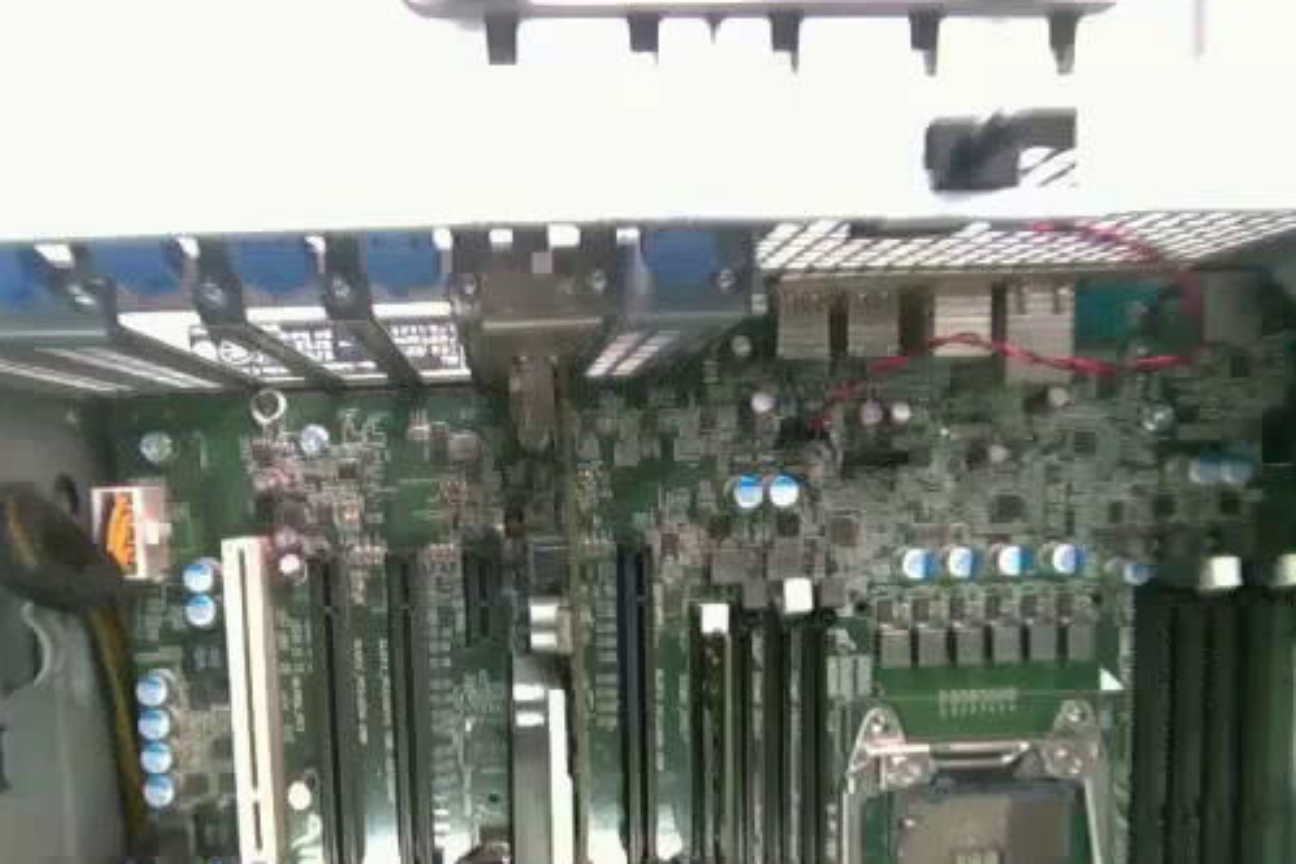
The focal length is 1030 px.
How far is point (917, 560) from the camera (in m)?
0.271
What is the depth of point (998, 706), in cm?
28.3
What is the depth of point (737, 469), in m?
0.275
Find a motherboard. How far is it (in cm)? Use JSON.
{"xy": [761, 618], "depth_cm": 27.0}
